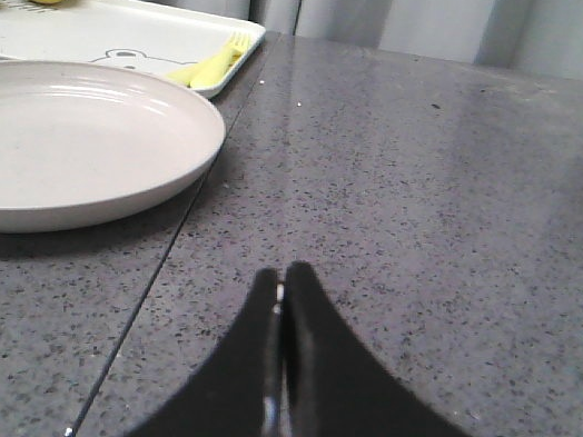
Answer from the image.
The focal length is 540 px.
Relative to the gripper, the plate at (42, 145) is on the left.
Looking down the gripper's axis, the fingertips are behind the plate at (42, 145) by eight inches.
